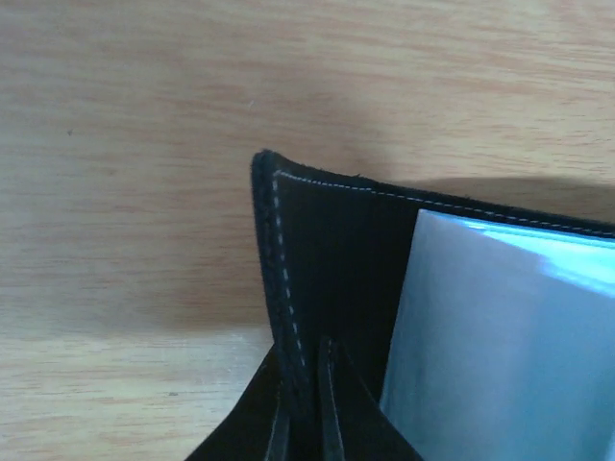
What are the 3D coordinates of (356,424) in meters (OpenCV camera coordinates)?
(0.008, 0.030, 0.056)

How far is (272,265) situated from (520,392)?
87 millimetres

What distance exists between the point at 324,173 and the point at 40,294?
0.278ft

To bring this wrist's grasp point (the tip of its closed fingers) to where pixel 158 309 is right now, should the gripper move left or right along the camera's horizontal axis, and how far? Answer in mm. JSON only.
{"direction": "left", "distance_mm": 43}

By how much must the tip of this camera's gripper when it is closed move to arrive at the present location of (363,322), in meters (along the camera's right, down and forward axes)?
(0.015, -0.008, 0.006)

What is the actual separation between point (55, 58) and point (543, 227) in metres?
0.146

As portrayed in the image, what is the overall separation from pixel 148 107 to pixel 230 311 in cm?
6.1

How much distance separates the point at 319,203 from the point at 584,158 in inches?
3.64

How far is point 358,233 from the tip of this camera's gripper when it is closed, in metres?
0.035

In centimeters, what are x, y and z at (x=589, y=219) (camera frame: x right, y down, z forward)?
(9.3, -0.3, 12.2)

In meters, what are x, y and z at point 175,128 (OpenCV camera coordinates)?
(-0.034, -0.026, 0.099)

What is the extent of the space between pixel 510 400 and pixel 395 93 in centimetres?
9.4

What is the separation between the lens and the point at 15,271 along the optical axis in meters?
0.101

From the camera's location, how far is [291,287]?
74 millimetres

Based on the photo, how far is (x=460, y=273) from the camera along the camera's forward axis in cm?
10.2

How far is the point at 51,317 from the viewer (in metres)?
0.105

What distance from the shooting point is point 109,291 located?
105 mm

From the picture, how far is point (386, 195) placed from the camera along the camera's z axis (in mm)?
108

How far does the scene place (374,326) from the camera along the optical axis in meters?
0.105

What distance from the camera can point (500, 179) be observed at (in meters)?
0.115

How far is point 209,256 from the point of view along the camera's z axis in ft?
0.352

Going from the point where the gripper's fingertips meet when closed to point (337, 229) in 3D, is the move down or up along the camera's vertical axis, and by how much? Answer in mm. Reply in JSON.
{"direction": "up", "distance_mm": 33}
